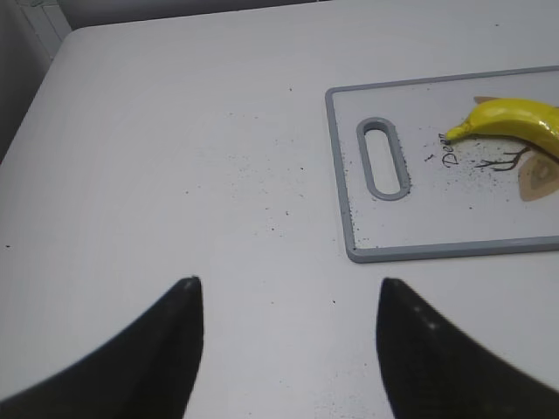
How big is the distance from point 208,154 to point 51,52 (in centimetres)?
36.0

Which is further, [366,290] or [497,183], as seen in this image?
[497,183]

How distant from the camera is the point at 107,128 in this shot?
1.637ft

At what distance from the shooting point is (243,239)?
38.9cm

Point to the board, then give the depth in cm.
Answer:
(410, 236), 37.1 cm

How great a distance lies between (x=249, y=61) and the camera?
555mm

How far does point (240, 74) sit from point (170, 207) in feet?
0.693

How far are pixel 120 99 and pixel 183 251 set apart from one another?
249mm

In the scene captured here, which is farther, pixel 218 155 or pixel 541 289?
pixel 218 155

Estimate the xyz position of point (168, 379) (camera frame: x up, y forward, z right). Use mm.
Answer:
(-44, 104, -27)

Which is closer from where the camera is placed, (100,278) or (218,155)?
(100,278)

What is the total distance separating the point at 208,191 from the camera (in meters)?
0.428

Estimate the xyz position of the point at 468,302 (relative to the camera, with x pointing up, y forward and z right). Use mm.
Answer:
(-82, 335, 145)

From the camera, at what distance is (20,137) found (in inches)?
19.84

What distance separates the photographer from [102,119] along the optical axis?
1.675 feet

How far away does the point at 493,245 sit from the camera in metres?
0.358

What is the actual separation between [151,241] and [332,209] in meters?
0.170

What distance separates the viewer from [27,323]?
35.8 centimetres

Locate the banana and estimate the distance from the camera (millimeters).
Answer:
[511,118], 410 millimeters
